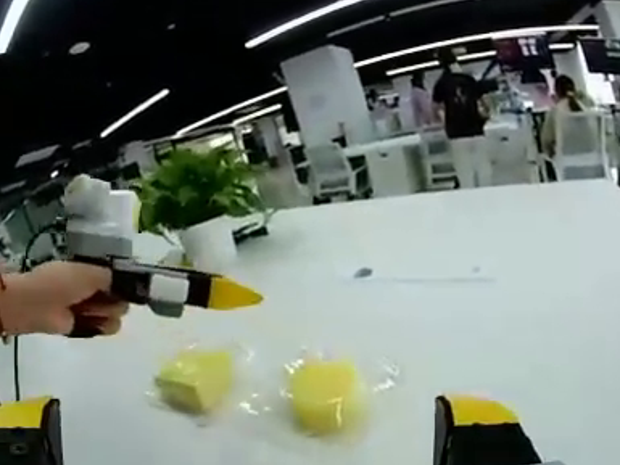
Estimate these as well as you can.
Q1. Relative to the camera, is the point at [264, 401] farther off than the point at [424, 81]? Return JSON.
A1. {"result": false}

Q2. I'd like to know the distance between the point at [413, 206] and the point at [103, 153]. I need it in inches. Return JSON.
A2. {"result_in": 206.2}

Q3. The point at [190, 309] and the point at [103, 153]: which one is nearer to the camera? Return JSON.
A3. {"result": "point at [190, 309]"}

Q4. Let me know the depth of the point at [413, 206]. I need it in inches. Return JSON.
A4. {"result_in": 38.5}

